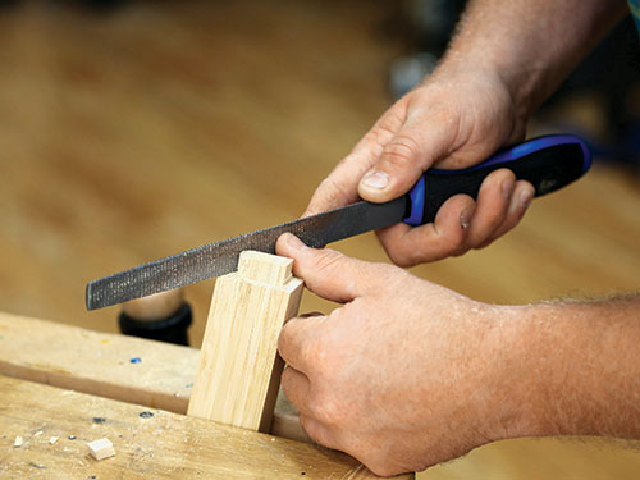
true distance the wooden workpiece located at column 245, row 342 to the rasp located at column 351, row 219: 10.8 cm.
Euclidean distance the rasp blade located at column 234, row 246 to the rasp handle located at column 517, row 159: 22.9 cm.
proximity winner the rasp blade vs the rasp handle located at column 517, row 159: The rasp blade.
